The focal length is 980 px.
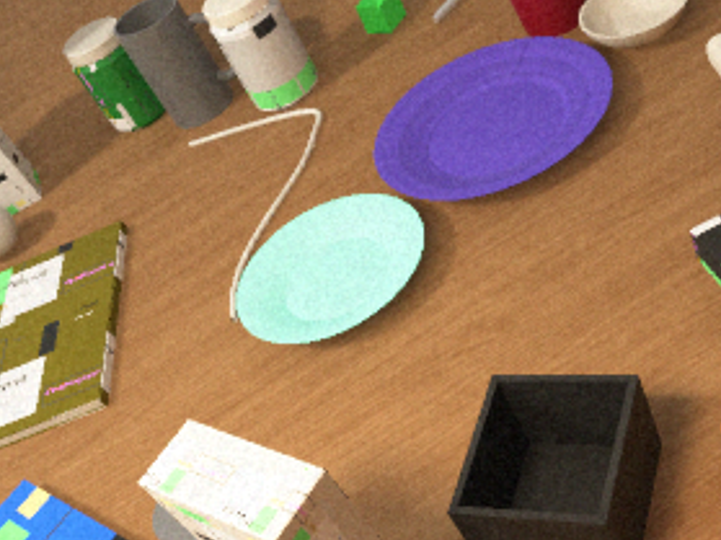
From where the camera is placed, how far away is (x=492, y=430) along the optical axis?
0.53 metres

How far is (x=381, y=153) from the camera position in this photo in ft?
2.74

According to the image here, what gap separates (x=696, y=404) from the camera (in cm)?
54.8

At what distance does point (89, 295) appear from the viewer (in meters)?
0.88

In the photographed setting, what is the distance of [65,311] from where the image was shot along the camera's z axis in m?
0.88

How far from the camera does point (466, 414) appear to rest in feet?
2.02

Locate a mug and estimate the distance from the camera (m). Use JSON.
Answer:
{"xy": [174, 60], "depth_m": 0.997}

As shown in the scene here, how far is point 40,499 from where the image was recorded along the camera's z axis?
71.4cm

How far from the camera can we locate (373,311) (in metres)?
0.70
